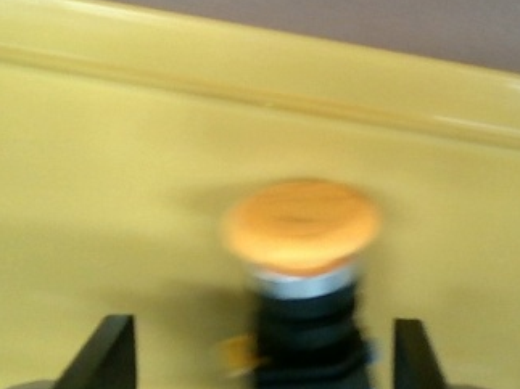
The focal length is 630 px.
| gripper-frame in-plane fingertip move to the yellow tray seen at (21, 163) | 2.8 in to the left, 1.8 in up |
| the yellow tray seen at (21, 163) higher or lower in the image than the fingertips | higher |
